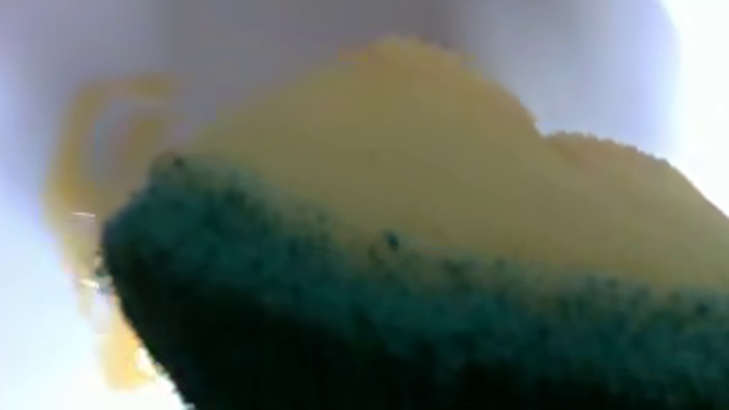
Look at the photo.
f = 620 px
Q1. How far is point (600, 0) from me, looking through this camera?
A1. Roughly 114 millimeters from the viewpoint.

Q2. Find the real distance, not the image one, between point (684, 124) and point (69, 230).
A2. The distance is about 120 millimeters.

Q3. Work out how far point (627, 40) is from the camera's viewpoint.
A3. Estimated at 117 millimeters.

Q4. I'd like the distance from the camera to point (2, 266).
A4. Looks like 111 millimeters.

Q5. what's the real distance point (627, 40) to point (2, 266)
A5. Approximately 119 millimeters.

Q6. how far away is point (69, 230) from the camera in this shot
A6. Looks like 112 millimeters.

